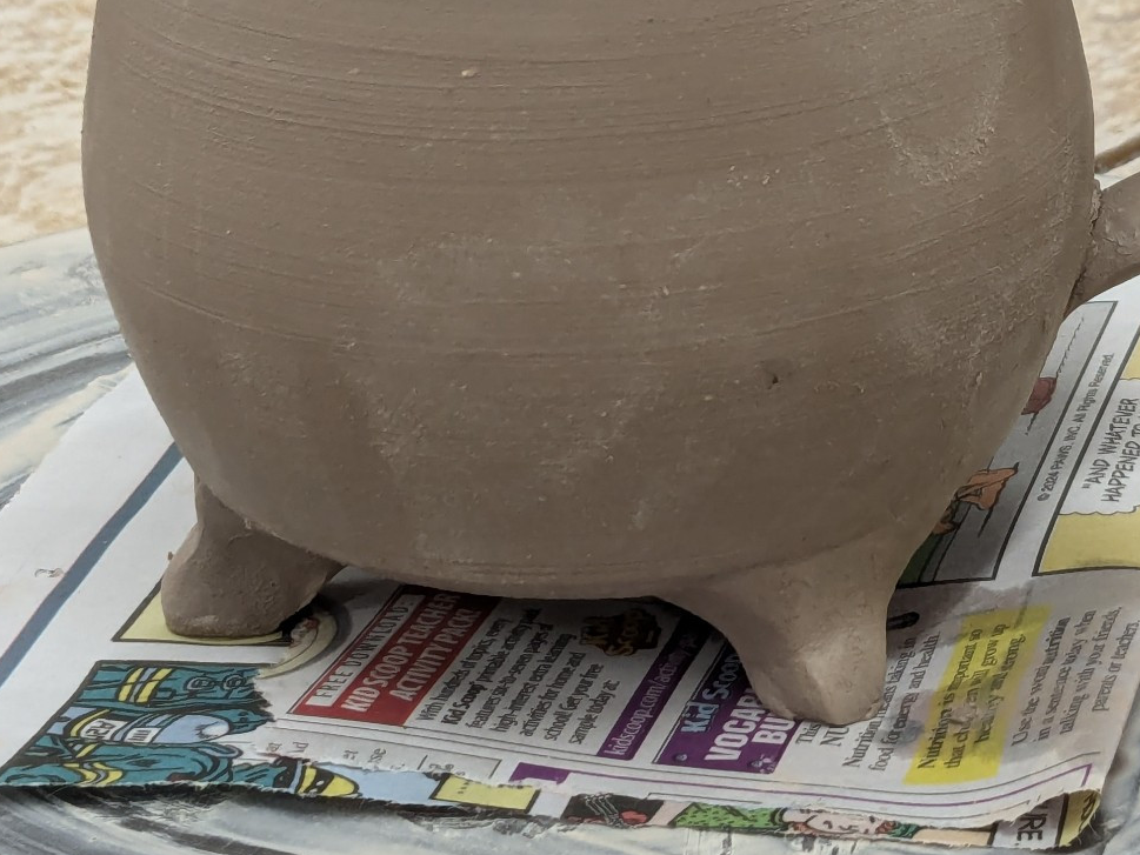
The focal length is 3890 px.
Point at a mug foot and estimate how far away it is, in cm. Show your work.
Pixel: (810, 627)
Edges: (680, 606), (887, 613)
Size in pixels = sqrt((887 - 680)^2 + (613 - 606)^2) = 207 px
Actual size ≈ 2.3 cm
Distance = focal length * actual size / size in pixels = 3890 * 2.3 / 207 = 43.2 cm
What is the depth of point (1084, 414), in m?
0.50
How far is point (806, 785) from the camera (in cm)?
42.2
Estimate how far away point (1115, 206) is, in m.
0.46
